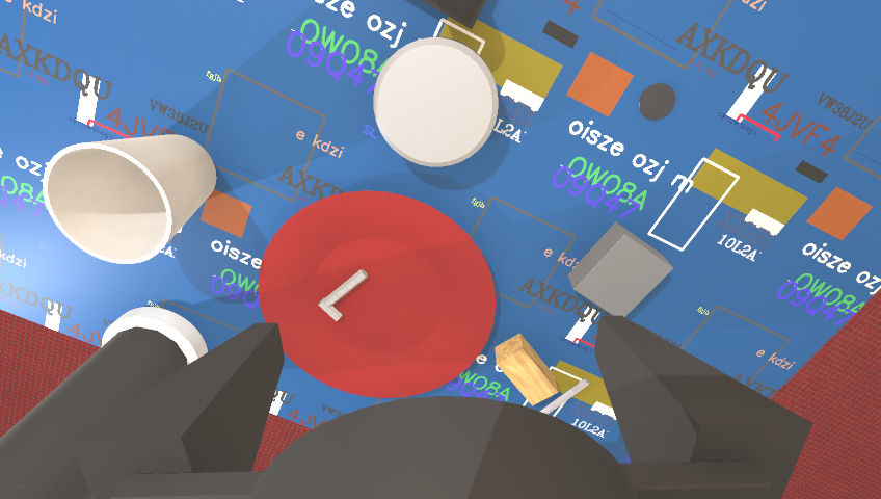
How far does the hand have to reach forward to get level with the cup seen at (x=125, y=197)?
The cup seen at (x=125, y=197): 0.227 meters.
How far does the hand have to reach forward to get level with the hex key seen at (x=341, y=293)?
The hex key seen at (x=341, y=293): 0.237 meters.
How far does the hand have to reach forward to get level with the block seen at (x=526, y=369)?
The block seen at (x=526, y=369): 0.214 meters.
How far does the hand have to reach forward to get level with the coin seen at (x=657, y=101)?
The coin seen at (x=657, y=101): 0.236 meters.
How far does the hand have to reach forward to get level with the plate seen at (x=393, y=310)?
The plate seen at (x=393, y=310): 0.242 meters.
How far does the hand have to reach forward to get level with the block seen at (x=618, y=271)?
The block seen at (x=618, y=271): 0.210 meters.
